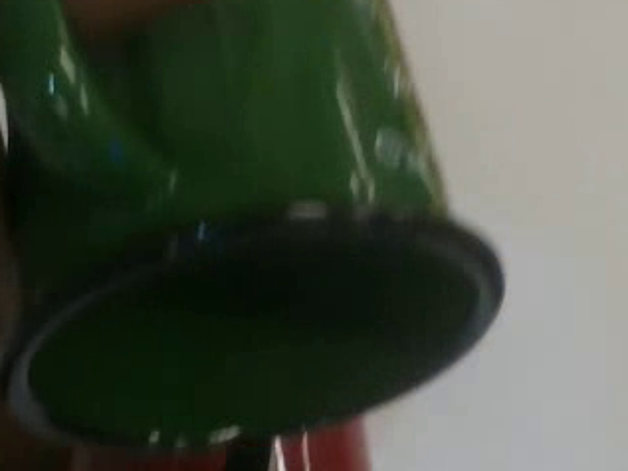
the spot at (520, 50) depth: 52.7 cm
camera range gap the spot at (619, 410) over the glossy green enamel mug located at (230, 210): 28.2 cm
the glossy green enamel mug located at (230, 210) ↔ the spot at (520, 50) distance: 36.7 cm
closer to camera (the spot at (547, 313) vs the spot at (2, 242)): the spot at (2, 242)
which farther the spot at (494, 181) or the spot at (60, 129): the spot at (494, 181)
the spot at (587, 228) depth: 49.5 cm
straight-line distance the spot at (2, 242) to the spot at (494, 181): 30.5 cm
